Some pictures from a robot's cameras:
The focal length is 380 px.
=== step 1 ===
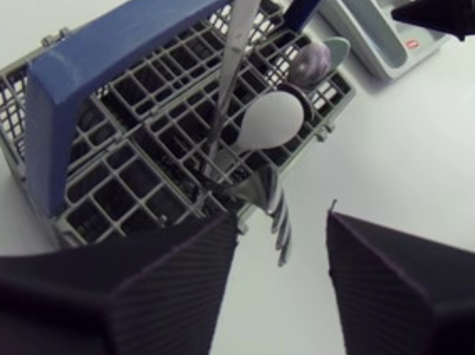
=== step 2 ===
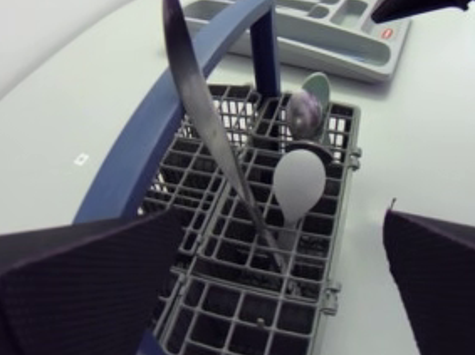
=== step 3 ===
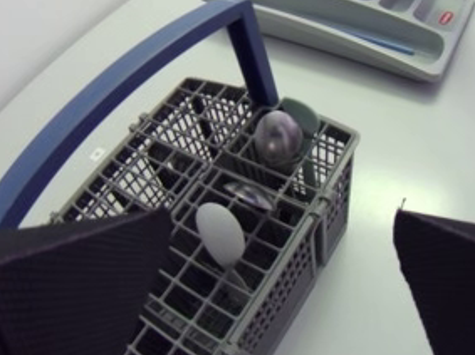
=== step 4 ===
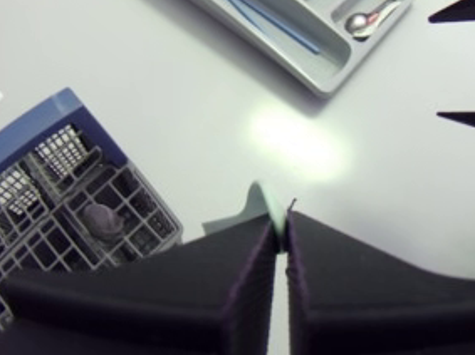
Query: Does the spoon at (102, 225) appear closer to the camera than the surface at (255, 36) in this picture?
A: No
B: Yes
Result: B
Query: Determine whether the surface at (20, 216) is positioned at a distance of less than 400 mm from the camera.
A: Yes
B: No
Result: A
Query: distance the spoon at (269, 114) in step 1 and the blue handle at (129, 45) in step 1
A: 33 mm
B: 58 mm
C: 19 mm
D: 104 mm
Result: D
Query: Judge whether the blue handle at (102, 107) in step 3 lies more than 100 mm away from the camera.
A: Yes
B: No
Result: A
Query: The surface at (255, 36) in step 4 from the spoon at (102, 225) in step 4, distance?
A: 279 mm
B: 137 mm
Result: A
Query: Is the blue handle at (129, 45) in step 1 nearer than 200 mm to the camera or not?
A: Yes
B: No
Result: A
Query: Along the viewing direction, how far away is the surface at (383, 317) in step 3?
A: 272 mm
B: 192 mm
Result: A
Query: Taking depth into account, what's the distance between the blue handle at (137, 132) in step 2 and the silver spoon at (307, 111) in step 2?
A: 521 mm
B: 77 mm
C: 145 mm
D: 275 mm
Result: C
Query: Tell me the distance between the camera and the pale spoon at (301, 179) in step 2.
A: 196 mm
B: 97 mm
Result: A
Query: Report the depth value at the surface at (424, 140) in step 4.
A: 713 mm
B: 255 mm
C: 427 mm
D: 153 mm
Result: C
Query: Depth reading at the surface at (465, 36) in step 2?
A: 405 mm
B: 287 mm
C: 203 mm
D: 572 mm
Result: D
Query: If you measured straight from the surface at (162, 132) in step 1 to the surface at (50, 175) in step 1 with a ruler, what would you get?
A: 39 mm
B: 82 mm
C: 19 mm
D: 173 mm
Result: B
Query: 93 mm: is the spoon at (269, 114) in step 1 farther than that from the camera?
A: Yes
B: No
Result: A
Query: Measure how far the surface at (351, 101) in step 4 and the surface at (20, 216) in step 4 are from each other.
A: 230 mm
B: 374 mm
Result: B
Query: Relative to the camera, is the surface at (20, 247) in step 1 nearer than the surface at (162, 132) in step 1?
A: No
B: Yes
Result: A
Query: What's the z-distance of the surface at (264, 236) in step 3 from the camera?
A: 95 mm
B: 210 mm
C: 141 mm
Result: B
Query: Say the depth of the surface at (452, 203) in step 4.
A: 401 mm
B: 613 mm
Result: A
